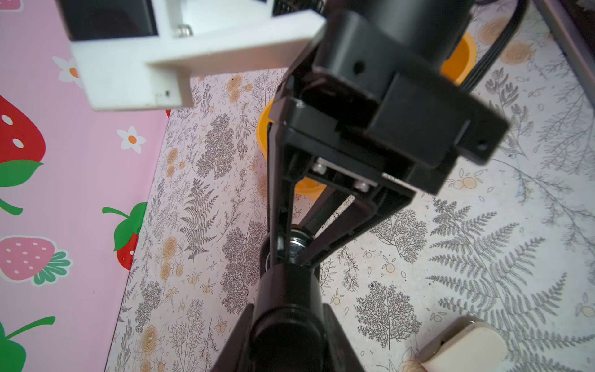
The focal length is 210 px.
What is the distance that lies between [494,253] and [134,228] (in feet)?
2.10

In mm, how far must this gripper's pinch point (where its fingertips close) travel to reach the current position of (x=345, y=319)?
181

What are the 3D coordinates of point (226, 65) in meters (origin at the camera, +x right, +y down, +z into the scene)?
(-0.025, -0.048, 0.083)

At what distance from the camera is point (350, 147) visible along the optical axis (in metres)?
0.08

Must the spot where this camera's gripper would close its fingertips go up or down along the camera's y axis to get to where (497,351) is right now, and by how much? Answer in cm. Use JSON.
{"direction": "down", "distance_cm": 5.9}

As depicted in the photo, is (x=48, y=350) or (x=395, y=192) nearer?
(x=395, y=192)

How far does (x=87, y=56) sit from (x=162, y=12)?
0.03m

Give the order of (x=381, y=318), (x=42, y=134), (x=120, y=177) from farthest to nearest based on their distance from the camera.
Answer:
1. (x=120, y=177)
2. (x=42, y=134)
3. (x=381, y=318)

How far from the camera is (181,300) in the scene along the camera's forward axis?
1.175 feet

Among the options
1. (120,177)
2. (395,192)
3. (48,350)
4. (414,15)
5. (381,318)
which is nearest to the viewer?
(414,15)

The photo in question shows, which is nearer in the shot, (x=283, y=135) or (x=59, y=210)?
(x=283, y=135)

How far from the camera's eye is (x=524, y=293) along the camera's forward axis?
185 mm

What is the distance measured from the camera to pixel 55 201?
385 mm

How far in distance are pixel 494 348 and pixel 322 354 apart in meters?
0.18

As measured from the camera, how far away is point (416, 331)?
21.0cm

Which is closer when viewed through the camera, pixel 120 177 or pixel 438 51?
pixel 438 51

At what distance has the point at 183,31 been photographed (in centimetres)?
7.2

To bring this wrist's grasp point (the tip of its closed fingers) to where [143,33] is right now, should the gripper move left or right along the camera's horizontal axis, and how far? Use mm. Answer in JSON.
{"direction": "left", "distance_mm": 47}

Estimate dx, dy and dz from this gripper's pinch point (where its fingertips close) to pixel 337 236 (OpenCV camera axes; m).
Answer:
(0.025, -0.031, 0.010)

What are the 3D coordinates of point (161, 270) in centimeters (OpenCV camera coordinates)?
(-24.6, 13.6, 40.2)

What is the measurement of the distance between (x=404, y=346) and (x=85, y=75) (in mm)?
297

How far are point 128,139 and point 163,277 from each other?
1.102 ft

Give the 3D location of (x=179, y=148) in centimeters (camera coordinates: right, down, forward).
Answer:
(-26.5, -10.5, 50.4)

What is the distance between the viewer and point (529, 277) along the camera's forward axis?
187 millimetres

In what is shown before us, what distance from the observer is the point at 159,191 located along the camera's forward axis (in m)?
0.49

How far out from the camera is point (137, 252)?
453 millimetres

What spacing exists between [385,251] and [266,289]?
0.20 meters
